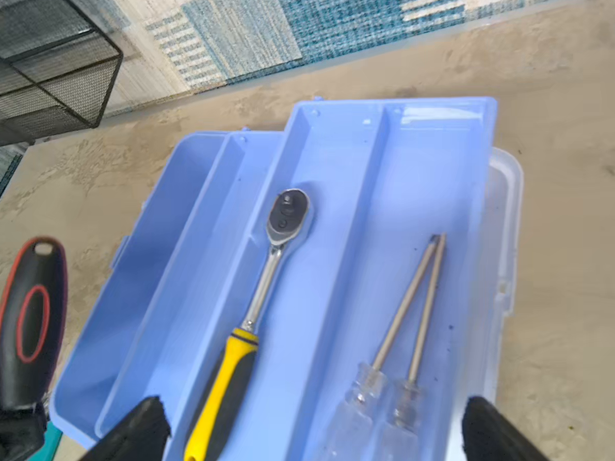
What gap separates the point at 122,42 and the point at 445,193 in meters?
0.532

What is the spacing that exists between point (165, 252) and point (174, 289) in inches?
4.38

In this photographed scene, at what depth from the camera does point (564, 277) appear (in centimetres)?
24.7

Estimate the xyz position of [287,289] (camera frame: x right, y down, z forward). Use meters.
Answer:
(-0.012, 0.032, 0.205)

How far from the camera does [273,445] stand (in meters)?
0.172

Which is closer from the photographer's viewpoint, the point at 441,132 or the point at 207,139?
the point at 441,132

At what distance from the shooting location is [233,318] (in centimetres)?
19.9

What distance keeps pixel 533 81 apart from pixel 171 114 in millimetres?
477

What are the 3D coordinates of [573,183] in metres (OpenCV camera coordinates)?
(0.209, -0.034, 0.269)

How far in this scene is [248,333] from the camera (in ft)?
0.624

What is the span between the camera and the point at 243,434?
0.180 meters

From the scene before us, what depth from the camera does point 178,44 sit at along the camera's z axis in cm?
50.0

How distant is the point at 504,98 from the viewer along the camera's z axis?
1.064 feet

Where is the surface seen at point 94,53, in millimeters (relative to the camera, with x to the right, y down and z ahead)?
(-306, -239, 502)

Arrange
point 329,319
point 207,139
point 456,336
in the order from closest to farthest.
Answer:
point 456,336, point 329,319, point 207,139

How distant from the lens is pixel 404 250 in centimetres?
18.7

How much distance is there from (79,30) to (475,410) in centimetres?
59.1

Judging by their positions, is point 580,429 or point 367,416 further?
point 580,429

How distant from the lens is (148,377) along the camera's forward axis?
0.254 metres

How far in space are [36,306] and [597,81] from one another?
1.390 feet

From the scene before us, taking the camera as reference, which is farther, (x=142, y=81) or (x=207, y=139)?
(x=142, y=81)

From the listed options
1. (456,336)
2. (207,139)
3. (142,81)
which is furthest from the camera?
(142,81)

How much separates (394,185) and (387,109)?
0.046 meters
